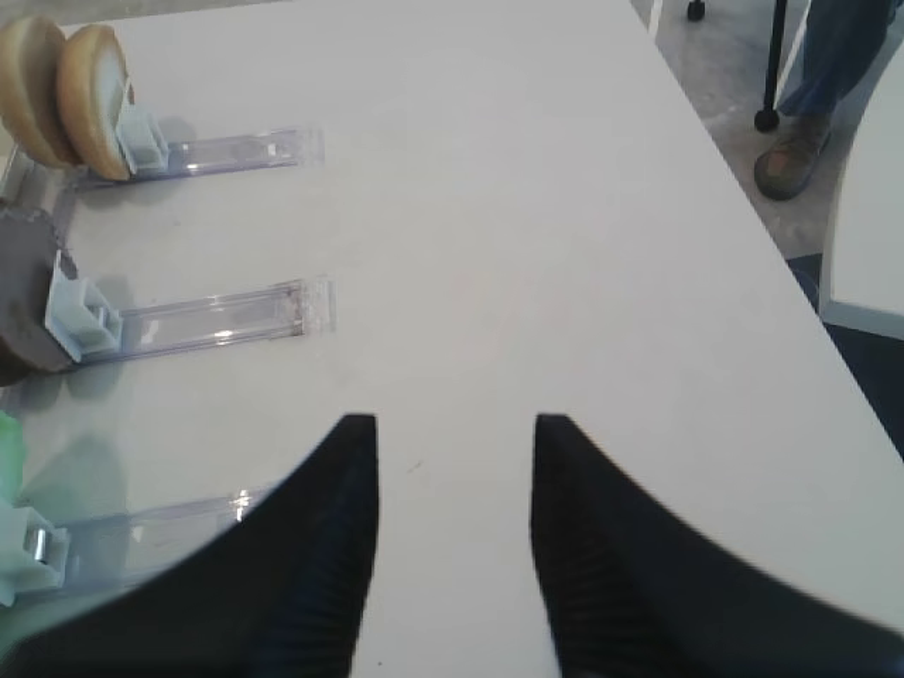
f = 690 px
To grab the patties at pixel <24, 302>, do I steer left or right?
left
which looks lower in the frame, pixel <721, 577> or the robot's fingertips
pixel <721, 577>
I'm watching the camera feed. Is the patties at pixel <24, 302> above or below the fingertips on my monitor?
above
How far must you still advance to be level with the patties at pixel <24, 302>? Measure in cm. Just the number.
21.8
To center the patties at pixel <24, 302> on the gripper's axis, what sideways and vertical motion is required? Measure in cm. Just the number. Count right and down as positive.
[-20.7, 4.3]
